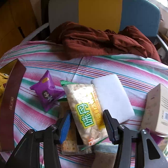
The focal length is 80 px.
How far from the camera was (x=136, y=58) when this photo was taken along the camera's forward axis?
0.643 feet

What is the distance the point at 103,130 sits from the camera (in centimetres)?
9.5

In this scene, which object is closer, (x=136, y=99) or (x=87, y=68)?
(x=136, y=99)

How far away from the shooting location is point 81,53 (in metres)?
0.184

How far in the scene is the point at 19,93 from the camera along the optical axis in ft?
0.572

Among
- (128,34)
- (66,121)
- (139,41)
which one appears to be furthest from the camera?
(128,34)

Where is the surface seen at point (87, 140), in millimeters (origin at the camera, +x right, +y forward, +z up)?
(3, 86, -74)

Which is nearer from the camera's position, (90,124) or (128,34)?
(90,124)

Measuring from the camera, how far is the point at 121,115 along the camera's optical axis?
0.116 m

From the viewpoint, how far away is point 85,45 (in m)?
0.194

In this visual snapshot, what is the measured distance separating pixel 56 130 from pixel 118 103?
0.357 ft

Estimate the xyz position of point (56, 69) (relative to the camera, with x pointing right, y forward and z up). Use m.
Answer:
(-0.073, 0.197, 0.038)

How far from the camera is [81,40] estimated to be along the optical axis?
0.192m

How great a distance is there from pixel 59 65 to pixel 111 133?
0.195 metres

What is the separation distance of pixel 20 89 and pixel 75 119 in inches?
7.84

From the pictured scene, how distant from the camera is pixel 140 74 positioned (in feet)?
0.575
